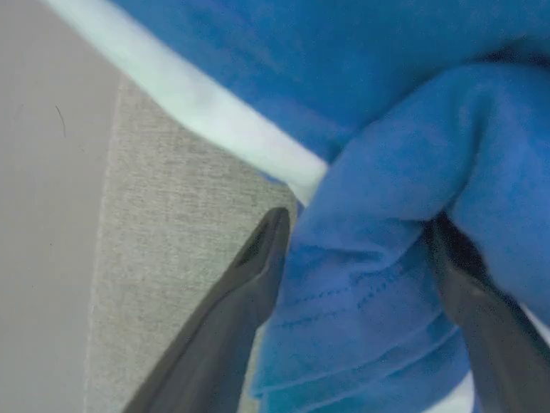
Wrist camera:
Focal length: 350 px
Point (164, 244) is at a depth of 14.6 centimeters.
Point (237, 209) appears at a camera distance of 13.0 centimeters.
Point (144, 186) and point (237, 209) are 4.5 centimeters apart.
Point (267, 189) is at a depth of 12.5 centimeters.
Depth comparison of point (117, 261) and point (208, 265): the farther is point (117, 261).
Along the camera's viewing axis, point (138, 132) is 15.4 centimeters out.
